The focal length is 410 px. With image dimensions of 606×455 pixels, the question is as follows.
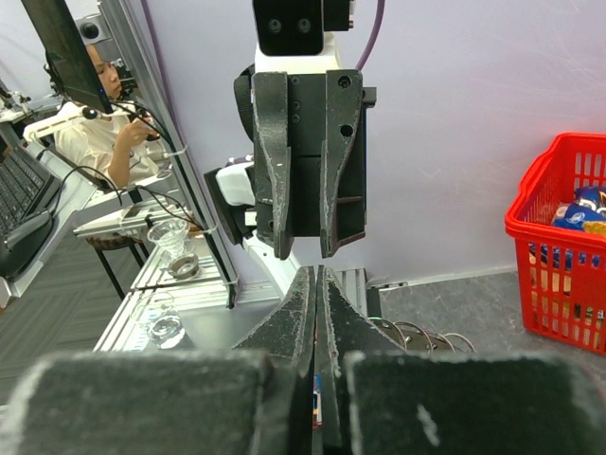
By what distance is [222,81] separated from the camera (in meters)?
0.71

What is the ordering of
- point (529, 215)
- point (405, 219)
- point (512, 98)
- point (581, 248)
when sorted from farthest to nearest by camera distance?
point (405, 219)
point (512, 98)
point (529, 215)
point (581, 248)

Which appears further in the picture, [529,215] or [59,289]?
[59,289]

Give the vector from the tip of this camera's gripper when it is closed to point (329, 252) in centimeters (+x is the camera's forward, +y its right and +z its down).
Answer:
(3.6, 0.7, -0.7)

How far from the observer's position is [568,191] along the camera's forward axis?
2.455 feet

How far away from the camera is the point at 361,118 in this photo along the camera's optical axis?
24.6cm

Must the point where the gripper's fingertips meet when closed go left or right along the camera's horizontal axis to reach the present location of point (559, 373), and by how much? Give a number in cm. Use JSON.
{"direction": "right", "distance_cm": 1.6}

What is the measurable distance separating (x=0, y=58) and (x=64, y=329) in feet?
8.99

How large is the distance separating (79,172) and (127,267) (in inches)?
83.72

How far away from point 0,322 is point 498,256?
2841 mm

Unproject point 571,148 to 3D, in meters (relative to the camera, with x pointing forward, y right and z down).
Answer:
(0.710, 0.486, -0.143)

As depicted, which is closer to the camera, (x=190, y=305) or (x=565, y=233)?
(x=565, y=233)

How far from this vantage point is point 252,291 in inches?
36.73

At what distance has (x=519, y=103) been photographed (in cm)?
69.5

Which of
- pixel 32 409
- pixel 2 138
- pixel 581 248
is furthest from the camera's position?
pixel 2 138

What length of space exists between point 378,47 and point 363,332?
0.67 meters

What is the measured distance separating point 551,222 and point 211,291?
2.401 feet

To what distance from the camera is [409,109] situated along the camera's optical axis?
718mm

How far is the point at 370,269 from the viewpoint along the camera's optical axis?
3.030 feet

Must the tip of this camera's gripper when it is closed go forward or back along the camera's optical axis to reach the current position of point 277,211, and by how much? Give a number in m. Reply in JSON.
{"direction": "forward", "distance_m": 0.046}

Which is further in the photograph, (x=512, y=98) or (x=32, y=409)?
(x=512, y=98)

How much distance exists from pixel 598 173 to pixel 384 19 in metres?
0.47

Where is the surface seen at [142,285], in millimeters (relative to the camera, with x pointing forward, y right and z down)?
(1058, -408, 149)

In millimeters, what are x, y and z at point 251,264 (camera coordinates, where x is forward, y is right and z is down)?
(919, -114, 84)

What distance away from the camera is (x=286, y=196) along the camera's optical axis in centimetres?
20.1

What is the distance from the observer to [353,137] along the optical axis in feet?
0.74

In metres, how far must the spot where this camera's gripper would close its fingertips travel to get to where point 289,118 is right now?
0.13
